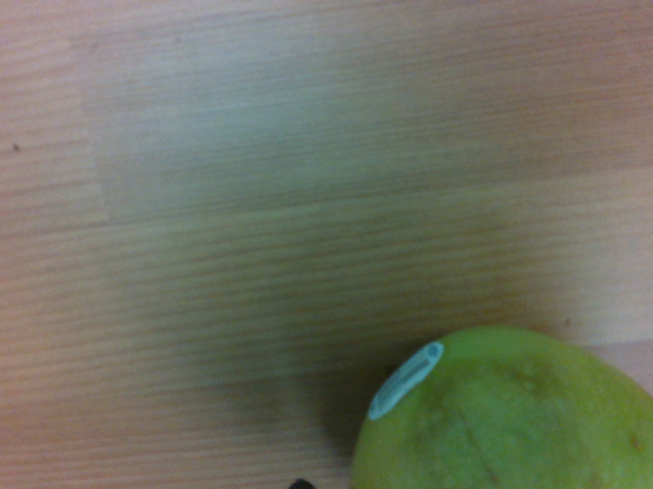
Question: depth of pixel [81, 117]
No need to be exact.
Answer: 4 inches.

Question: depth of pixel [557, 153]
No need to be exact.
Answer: 4 inches.

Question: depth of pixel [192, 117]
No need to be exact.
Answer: 4 inches.

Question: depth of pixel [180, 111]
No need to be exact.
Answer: 4 inches.

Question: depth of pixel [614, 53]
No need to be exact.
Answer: 4 inches.

